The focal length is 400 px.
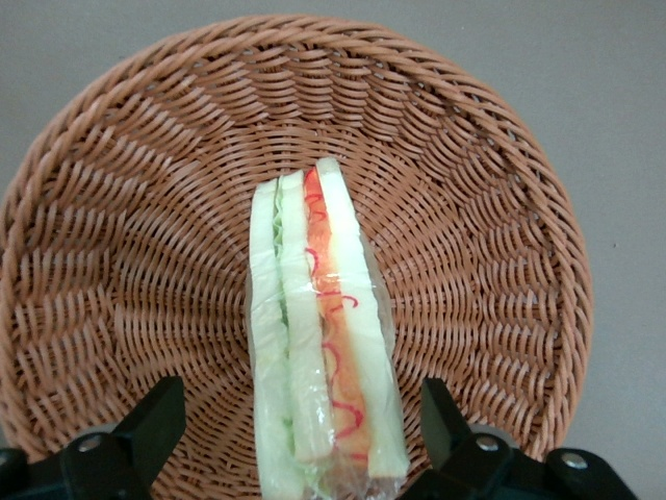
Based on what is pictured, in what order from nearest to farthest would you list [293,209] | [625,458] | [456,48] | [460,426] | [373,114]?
[460,426] < [293,209] < [373,114] < [456,48] < [625,458]

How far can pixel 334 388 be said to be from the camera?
0.135m

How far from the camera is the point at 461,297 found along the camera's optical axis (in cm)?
23.9

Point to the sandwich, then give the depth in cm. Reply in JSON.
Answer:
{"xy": [324, 345], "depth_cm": 14.4}

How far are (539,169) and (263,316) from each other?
14.5 centimetres

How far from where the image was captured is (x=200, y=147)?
22.7cm

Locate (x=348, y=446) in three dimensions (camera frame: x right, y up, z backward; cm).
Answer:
(0.4, -6.0, -12.7)

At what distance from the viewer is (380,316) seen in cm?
15.3

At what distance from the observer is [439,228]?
0.235 metres

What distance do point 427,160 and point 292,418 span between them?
15.7 cm

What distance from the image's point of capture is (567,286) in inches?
7.63

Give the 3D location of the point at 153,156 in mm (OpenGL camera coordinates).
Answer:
(-98, 53, -216)

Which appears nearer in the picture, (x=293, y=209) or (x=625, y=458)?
(x=293, y=209)

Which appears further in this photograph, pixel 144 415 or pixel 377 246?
pixel 377 246

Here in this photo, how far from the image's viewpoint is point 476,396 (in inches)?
9.22

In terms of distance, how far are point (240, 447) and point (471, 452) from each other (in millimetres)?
177

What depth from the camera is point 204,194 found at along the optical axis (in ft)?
0.748

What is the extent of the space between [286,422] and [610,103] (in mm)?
266
